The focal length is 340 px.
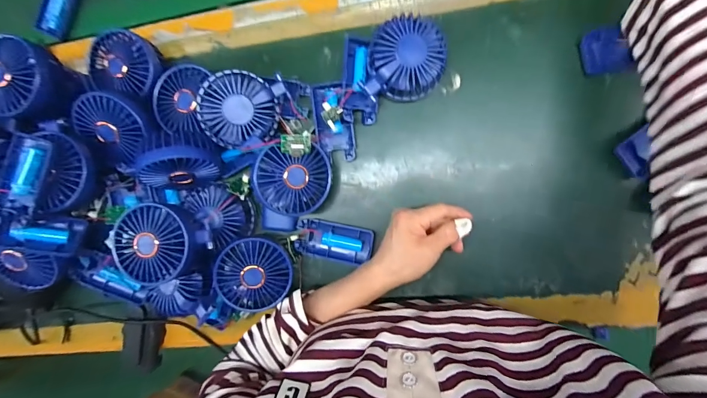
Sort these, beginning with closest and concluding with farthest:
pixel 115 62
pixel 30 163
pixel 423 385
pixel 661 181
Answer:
pixel 423 385, pixel 661 181, pixel 30 163, pixel 115 62

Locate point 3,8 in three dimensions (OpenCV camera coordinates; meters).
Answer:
(-0.680, -0.370, 0.656)

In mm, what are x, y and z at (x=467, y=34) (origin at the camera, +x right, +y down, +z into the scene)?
(129, -186, 382)

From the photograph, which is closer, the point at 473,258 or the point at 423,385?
the point at 423,385

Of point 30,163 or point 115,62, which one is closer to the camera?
point 30,163

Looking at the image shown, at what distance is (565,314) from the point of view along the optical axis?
15.16 inches

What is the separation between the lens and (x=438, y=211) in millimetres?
350

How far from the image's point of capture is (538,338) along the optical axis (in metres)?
0.267

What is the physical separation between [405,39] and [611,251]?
0.320m

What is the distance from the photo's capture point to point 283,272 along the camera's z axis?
0.398 meters

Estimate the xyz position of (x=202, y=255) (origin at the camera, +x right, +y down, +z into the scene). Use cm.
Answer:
(-17.8, 6.6, 39.7)

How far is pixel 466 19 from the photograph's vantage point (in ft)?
1.252

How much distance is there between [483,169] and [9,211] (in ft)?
1.688

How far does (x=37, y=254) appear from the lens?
37.6 centimetres

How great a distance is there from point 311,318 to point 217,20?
38.1 cm

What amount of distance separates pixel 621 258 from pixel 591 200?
72 mm

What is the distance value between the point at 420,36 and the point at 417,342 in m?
0.294

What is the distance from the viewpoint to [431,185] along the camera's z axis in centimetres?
40.1

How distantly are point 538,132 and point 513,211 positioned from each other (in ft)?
0.305

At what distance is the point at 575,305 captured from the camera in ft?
1.251

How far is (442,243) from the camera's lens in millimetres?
343

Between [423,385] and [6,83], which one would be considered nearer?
[423,385]

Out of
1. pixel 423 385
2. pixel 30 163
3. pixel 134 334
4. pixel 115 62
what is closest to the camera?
pixel 423 385
